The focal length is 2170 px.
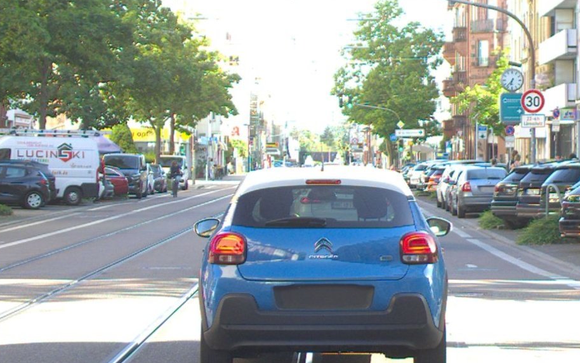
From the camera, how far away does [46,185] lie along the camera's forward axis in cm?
7148

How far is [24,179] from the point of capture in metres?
71.3

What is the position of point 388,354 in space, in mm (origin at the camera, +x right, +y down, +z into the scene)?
(669, 1164, 14724)

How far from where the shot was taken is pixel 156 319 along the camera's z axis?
68.7 ft

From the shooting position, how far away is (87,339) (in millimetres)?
18518

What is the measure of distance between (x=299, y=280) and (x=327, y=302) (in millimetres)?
235

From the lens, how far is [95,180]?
7741 centimetres

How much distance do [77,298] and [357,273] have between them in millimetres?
10258

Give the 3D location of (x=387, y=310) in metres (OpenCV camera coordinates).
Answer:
(0.63, 0.83, 14.08)

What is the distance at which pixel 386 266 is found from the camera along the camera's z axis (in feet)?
46.5

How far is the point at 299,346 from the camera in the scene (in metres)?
14.1

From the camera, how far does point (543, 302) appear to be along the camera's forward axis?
2331 cm

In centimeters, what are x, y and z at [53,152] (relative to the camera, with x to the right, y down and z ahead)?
(-828, -99, 7659)

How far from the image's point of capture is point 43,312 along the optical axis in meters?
22.0

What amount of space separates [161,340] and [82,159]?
2306 inches

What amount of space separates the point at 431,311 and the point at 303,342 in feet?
2.84
